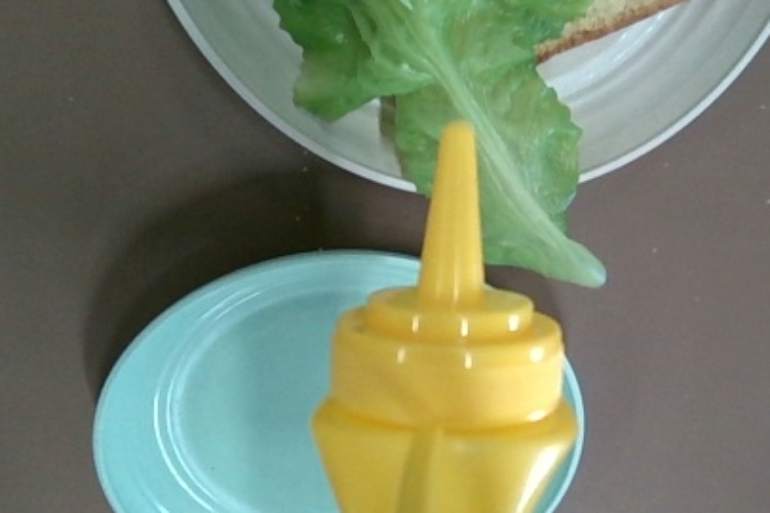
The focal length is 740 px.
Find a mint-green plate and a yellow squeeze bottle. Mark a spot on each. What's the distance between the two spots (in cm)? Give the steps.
Mint-green plate: at (208, 458), depth ≈ 32.0 cm
Yellow squeeze bottle: at (443, 428), depth ≈ 11.5 cm
Gap across the image ≈ 12.7 cm
Depth gap = 32.0 - 11.5 = 20.5 cm
Total distance = √(gap across the image² + depth gap²) = √(12.7² + 20.5²) = 24.1 cm
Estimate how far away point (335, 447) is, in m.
0.119
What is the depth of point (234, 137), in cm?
25.2
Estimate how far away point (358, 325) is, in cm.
12.4
